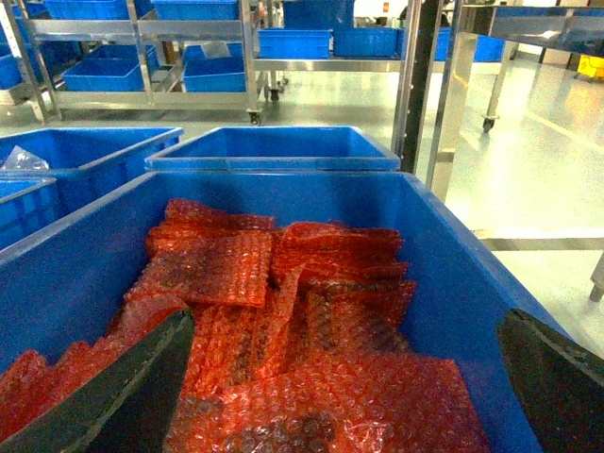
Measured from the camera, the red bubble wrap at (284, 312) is 331 mm away.
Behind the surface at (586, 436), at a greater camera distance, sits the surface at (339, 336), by 267 mm.
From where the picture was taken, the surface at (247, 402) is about 231 mm away.
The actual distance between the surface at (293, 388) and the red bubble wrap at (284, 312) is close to 98 mm.
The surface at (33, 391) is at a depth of 232 mm.
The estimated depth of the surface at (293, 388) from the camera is 238 mm.
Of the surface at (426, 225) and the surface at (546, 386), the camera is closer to the surface at (546, 386).
